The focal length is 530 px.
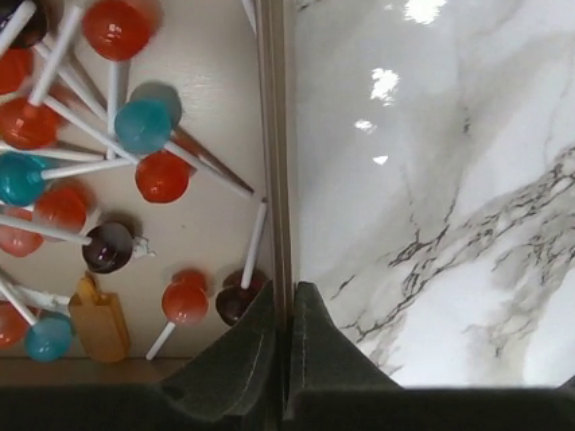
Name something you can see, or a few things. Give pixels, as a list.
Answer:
- shallow tray (269, 98)

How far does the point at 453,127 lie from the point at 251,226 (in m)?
0.069

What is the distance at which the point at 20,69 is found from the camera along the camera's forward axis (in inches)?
5.58

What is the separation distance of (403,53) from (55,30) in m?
0.091

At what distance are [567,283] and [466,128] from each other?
0.257 ft

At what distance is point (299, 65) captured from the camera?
0.144 metres

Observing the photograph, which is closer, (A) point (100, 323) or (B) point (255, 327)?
(B) point (255, 327)

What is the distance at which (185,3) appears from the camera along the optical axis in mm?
134

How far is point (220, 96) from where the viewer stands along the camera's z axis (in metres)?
0.147

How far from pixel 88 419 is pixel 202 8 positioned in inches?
4.73

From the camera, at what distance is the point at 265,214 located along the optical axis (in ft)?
0.547

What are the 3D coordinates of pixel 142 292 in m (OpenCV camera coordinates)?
(-0.051, 0.027, 0.187)

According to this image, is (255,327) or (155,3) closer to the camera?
(255,327)

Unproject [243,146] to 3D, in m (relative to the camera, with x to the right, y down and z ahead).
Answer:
(-0.013, -0.020, 0.155)

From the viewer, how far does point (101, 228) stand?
168 mm

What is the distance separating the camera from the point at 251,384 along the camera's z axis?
0.078 m

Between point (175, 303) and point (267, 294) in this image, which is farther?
point (175, 303)

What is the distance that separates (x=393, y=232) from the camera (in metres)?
0.176
